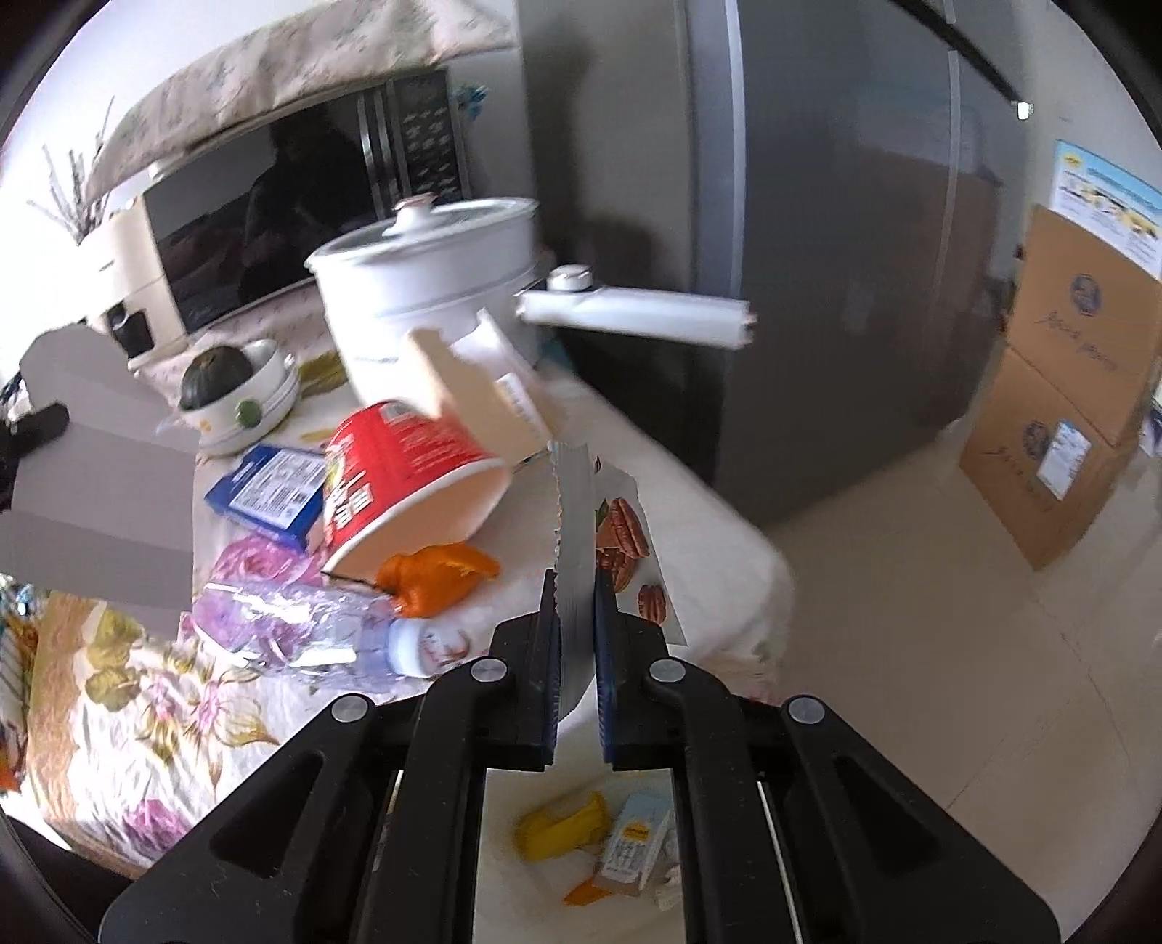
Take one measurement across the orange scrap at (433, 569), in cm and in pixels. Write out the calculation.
True size ≈ 3.9 cm
Endpoints: (422, 548), (454, 606)
Size in the image = √((454 − 422)² + (606 − 548)²) = 66 px
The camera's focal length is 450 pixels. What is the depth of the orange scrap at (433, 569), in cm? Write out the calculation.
Distance = focal length × true size ÷ size in the image = 450 × 3.9 ÷ 66 = 26.6 cm
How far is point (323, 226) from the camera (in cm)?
44.5
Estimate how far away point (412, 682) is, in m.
0.220
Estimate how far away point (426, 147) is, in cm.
42.5
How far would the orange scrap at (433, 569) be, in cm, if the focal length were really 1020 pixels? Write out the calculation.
Distance = focal length × true size ÷ size in the image = 1020 × 3.9 ÷ 66 = 60.3 cm
